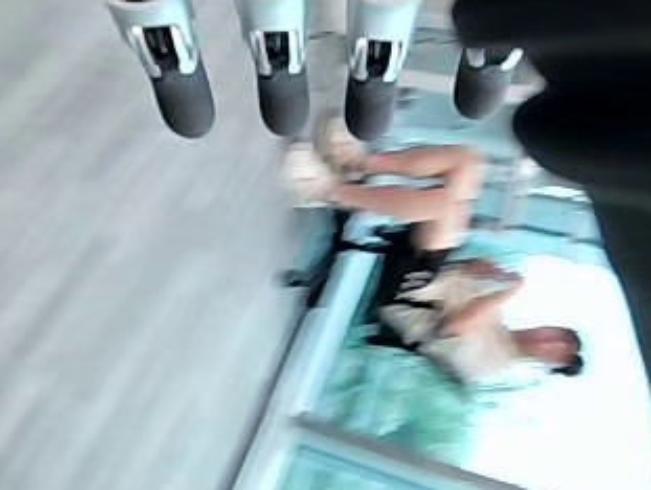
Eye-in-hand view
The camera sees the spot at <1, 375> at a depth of 92.4cm.
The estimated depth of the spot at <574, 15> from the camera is 6.4cm.
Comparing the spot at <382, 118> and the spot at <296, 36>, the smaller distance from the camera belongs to the spot at <296, 36>.
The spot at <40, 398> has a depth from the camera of 96.6cm.
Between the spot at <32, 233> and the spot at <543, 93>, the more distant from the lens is the spot at <32, 233>.
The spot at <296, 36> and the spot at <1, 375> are 92.9cm apart.
